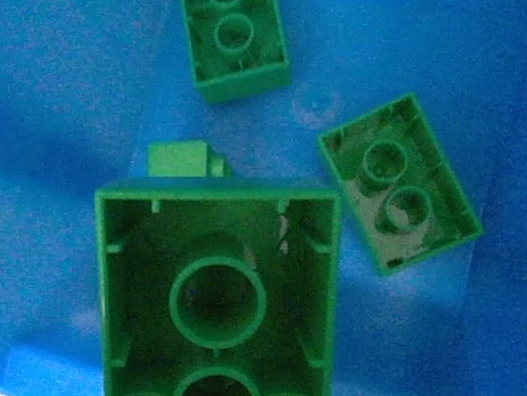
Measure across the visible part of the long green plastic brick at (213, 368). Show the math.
Actual span ≈ 3.1 cm
Edge pixels: (104, 368), (332, 368)
Span in the image = 332 - 104 = 228 px
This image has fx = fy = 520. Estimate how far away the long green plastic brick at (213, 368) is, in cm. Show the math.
Distance from the camera = focal length · actual span / span in the image = 520 · 3.1 / 228 = 7.1 cm
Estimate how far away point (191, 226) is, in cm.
7.9
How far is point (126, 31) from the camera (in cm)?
17.0
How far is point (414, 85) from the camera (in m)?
0.177
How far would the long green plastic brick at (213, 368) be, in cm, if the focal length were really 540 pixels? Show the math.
Distance from the camera = focal length · actual span / span in the image = 540 · 3.1 / 228 = 7.3 cm
